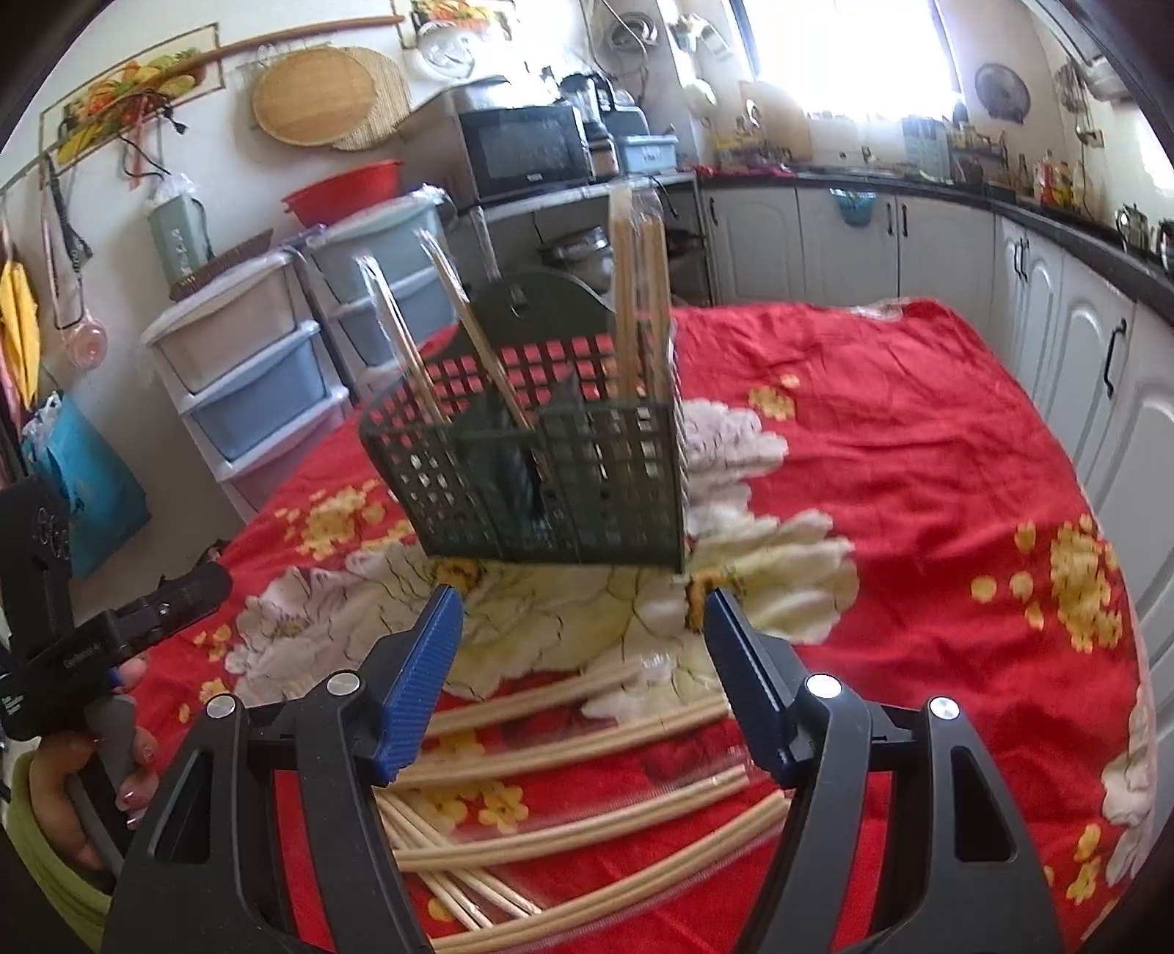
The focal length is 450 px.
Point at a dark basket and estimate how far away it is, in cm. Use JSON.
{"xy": [609, 461], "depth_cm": 21.1}
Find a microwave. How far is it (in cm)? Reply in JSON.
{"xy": [495, 153], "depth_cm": 88.5}
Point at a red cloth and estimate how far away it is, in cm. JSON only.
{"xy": [927, 455], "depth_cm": 24.6}
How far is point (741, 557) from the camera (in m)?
0.234
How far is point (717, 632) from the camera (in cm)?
10.6
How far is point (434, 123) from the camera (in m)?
0.833
